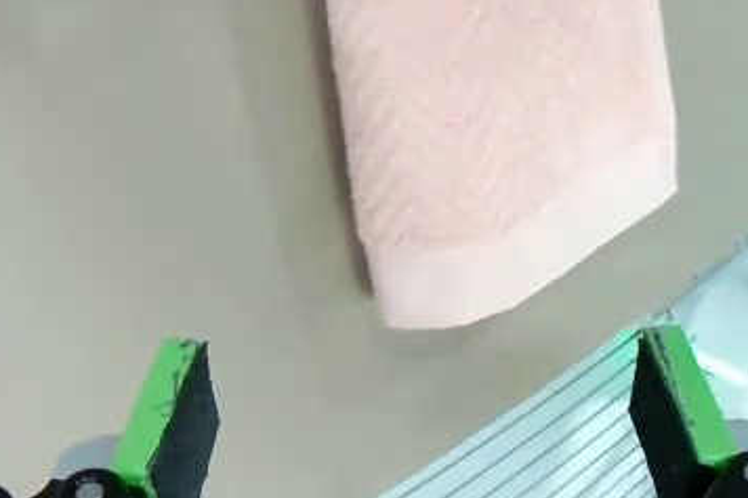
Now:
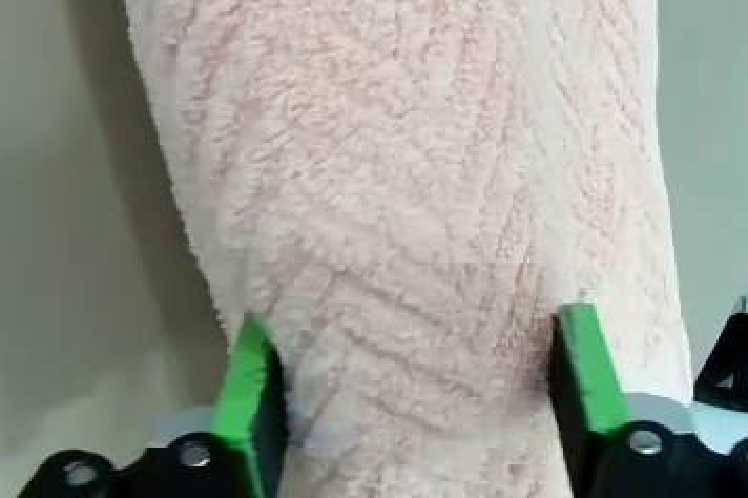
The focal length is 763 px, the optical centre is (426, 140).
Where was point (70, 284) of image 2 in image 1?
[300, 2]
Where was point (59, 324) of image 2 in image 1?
[292, 20]
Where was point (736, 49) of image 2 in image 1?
out of view
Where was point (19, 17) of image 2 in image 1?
out of view
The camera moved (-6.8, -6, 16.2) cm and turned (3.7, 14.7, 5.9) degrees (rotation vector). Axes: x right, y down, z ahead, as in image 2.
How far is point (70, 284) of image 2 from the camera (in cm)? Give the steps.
In image 1: (300, 2)
Lens distortion: too large to triangulate
Estimated depth: about 14.4 cm
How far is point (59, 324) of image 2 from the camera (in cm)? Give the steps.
In image 1: (292, 20)
Lens distortion: too large to triangulate
Estimated depth: about 14.1 cm
